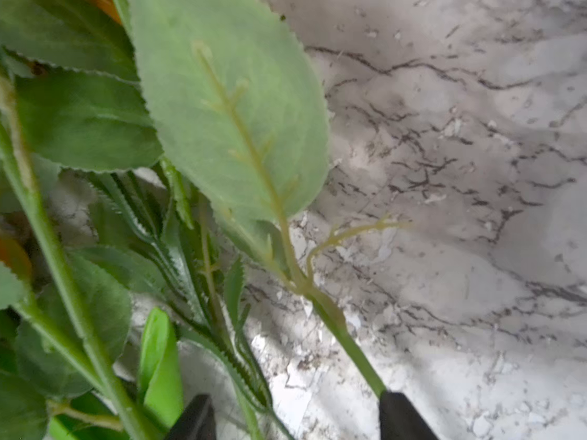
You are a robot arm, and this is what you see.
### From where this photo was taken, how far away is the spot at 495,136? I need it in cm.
12.7 centimeters

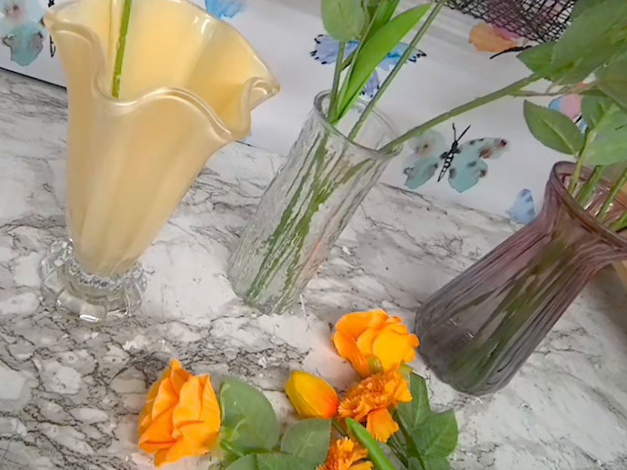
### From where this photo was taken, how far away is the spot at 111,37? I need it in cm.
34.5 centimeters

